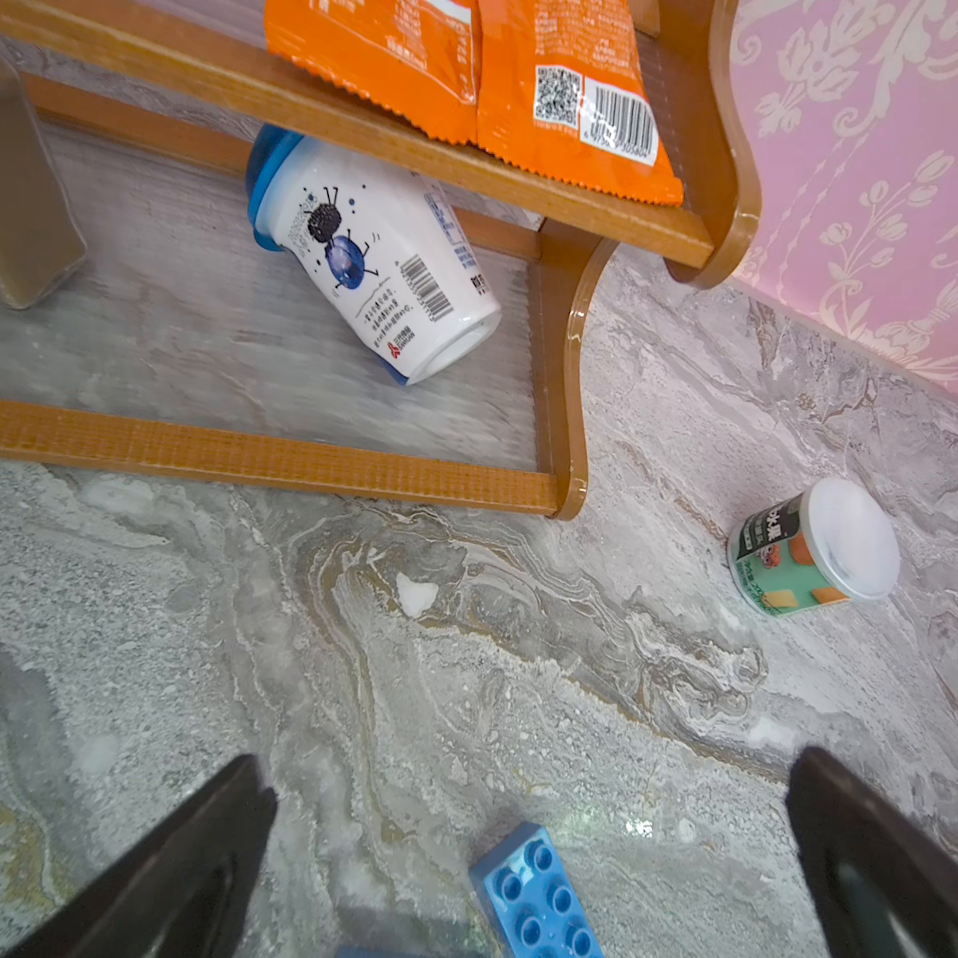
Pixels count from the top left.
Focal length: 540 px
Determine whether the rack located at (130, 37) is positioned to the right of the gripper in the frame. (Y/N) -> N
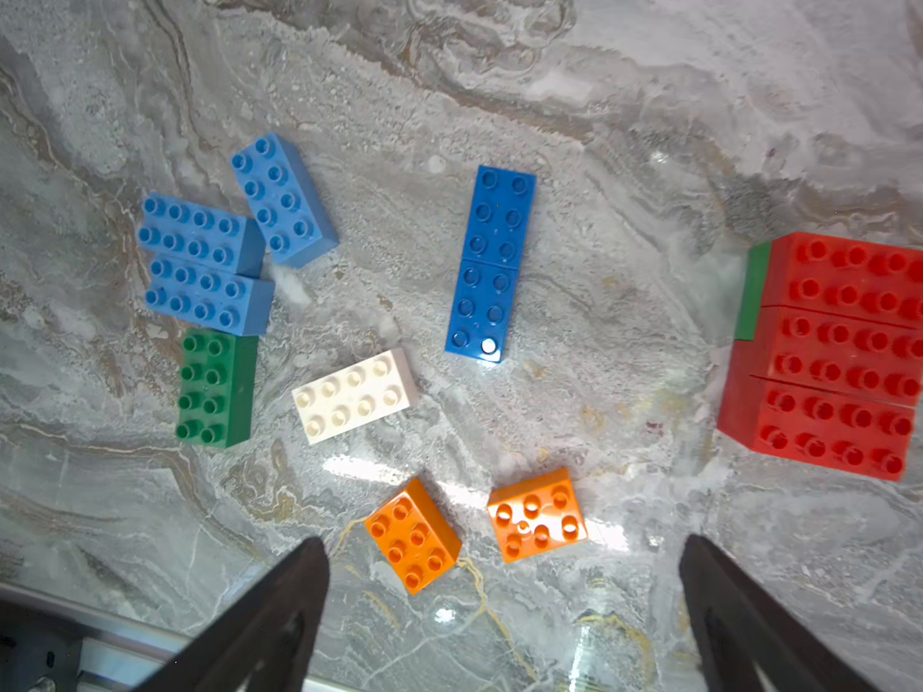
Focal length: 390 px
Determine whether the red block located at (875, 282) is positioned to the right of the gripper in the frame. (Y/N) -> Y
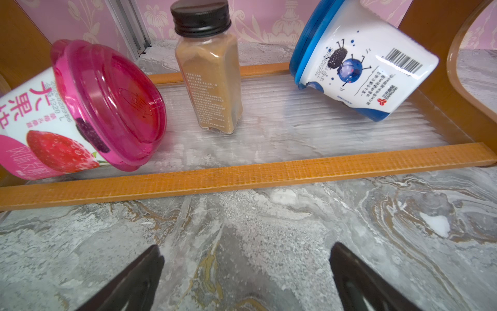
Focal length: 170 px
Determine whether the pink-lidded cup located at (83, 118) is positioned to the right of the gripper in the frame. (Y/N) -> N
